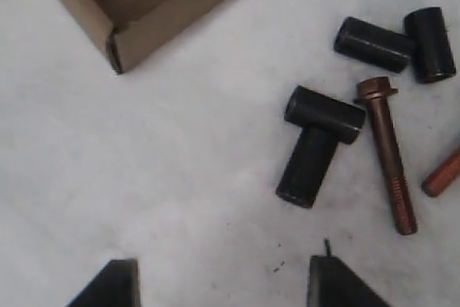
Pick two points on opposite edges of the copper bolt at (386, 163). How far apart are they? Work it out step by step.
Physical size: about 6.4 cm
Opposite edges: (374, 79), (397, 230)
Size in the image = sqrt((397 - 374)^2 + (230 - 79)^2) = 153 px
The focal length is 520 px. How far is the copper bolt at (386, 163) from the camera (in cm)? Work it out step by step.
Depth = focal length * physical size / size in the image = 520 * 6.4 / 153 = 21.8 cm
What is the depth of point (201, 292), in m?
0.211
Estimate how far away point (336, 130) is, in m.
0.212
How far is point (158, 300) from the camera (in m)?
0.209
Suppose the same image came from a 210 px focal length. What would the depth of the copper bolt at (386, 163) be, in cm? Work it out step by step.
Depth = focal length * physical size / size in the image = 210 * 6.4 / 153 = 8.8 cm
